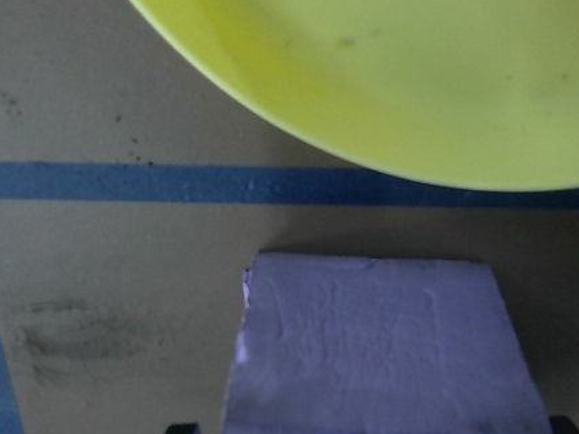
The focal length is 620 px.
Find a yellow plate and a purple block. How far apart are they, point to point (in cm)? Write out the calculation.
Yellow plate: at (457, 47), depth ≈ 13.2 cm
Purple block: at (385, 410), depth ≈ 11.3 cm
Difference in the image plane ≈ 7.3 cm
Depth difference = 13.2 - 11.3 = 1.9 cm
Distance = √(difference in the image plane² + depth difference²) = √(7.3² + 1.9²) = 7.5 cm
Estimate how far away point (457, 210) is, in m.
0.153
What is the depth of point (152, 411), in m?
0.183
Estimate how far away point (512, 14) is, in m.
0.129
